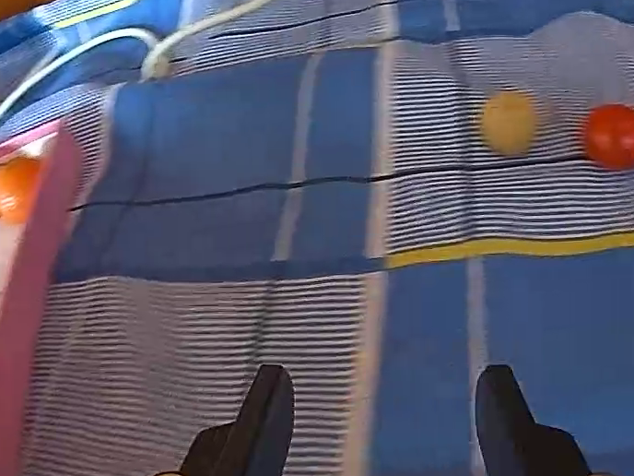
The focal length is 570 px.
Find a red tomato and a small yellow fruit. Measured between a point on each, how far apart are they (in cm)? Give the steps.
Red tomato: pixel (616, 135), depth ≈ 21.2 cm
Small yellow fruit: pixel (508, 121), depth ≈ 23.2 cm
Difference in the image plane ≈ 4.1 cm
Depth difference = 23.2 − 21.2 = 2.0 cm
Distance = √(difference in the image plane² + depth difference²) = √(4.1² + 2.0²) = 4.6 cm
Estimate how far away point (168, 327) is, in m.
0.213
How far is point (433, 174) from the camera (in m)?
0.240
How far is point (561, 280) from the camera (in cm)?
19.1
